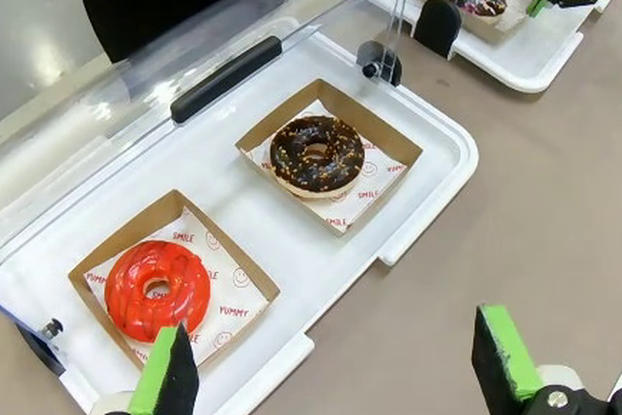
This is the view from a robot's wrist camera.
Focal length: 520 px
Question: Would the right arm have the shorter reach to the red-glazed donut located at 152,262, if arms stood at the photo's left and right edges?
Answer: no

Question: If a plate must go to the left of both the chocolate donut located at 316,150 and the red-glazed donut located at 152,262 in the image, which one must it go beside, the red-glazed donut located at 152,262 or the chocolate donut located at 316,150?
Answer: the red-glazed donut

